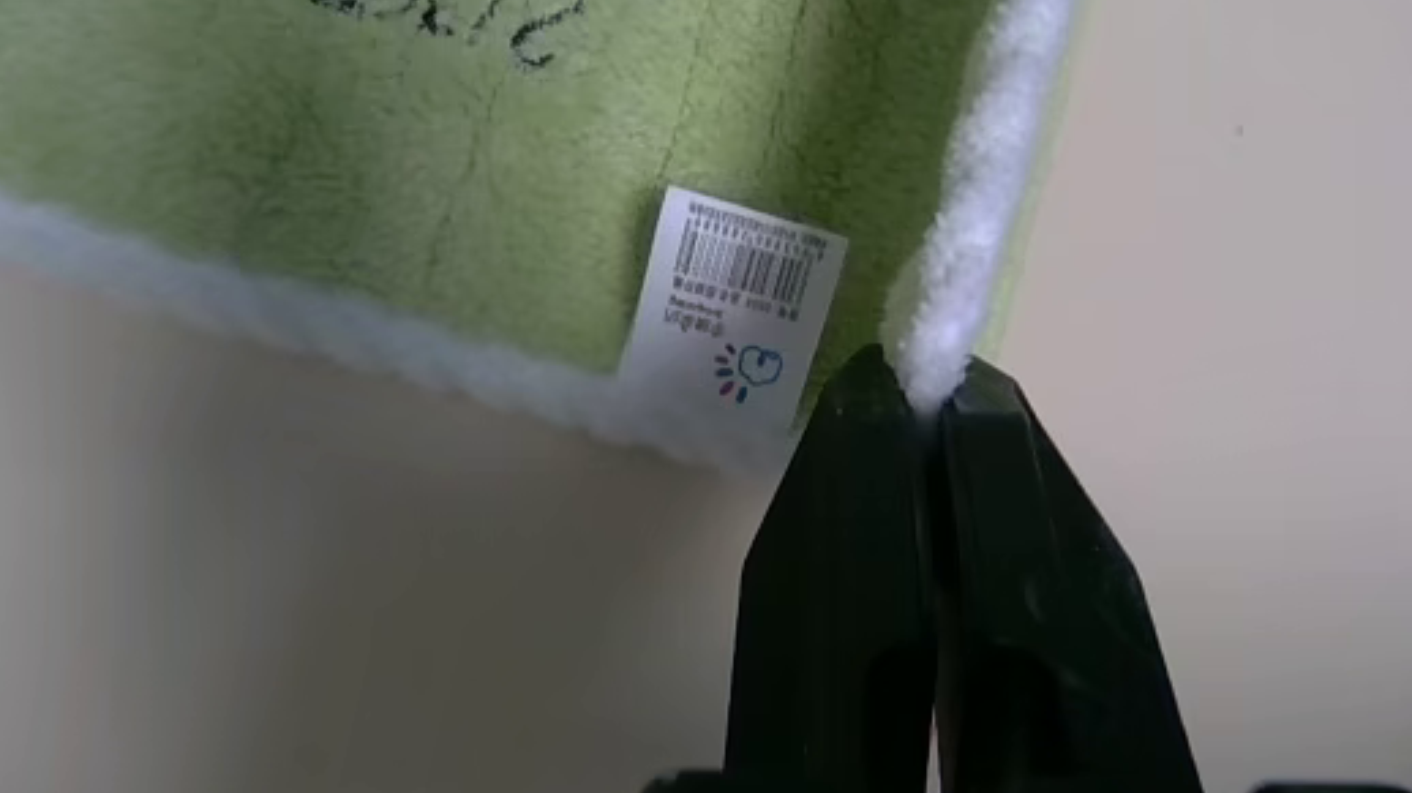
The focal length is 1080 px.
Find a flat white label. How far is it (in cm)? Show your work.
Position in the image: (734, 295)
Opposite edges: (698, 416), (758, 213)
Apparent size = √((758 - 698)² + (416 - 213)²) = 212 px
Real size ≈ 2.7 cm
Distance = focal length × real size / apparent size = 1080 × 2.7 / 212 = 13.8 cm
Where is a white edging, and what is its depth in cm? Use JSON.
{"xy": [1026, 12], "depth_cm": 10.8}
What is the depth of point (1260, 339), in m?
0.175
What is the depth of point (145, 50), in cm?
13.4
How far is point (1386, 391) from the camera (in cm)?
18.0
